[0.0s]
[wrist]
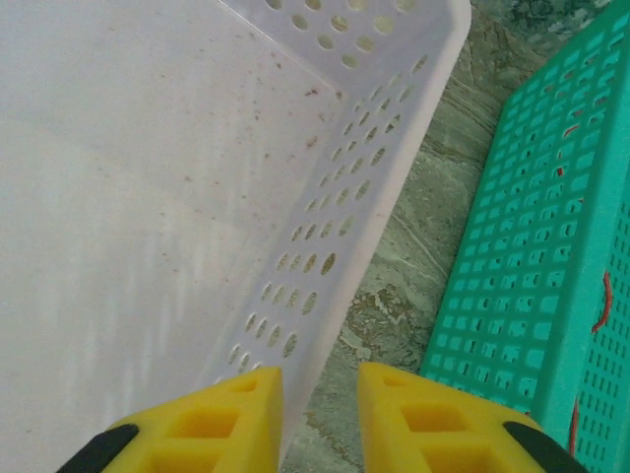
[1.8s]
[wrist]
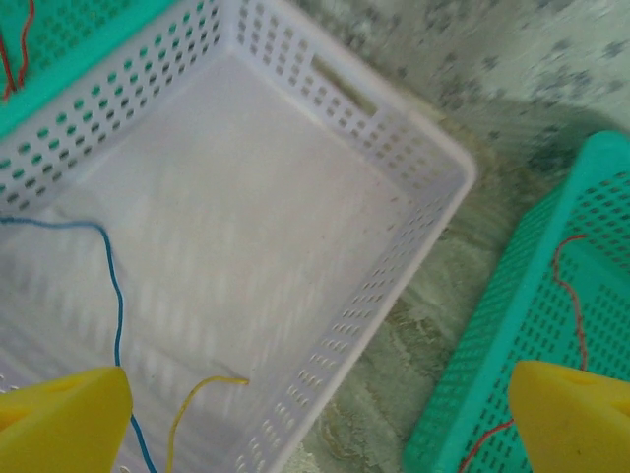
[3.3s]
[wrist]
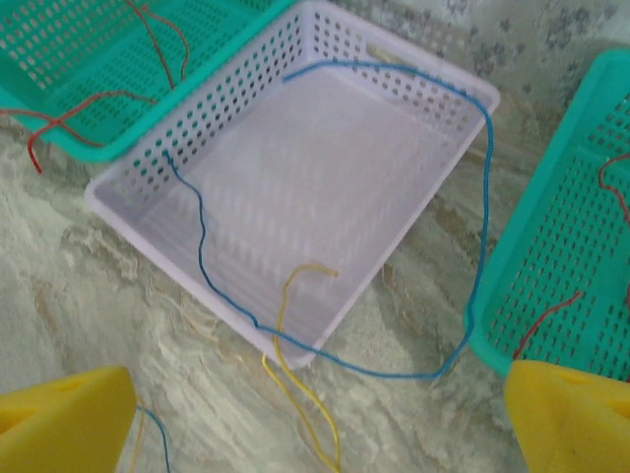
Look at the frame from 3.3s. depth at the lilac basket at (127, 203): 391 mm
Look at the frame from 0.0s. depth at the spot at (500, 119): 250 mm
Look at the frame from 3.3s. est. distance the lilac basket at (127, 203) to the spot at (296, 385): 248 mm
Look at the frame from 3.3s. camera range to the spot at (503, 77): 477 mm
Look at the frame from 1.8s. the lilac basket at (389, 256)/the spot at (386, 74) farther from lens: The spot at (386, 74)
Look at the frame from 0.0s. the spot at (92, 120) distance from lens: 162 mm
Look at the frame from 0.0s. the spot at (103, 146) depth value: 163 mm
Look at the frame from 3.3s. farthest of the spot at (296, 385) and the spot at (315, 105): The spot at (315, 105)
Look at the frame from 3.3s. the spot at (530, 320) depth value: 372 mm
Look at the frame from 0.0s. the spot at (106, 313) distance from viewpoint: 160 mm
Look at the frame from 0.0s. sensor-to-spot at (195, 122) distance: 178 mm
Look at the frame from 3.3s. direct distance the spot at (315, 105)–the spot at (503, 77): 238 mm
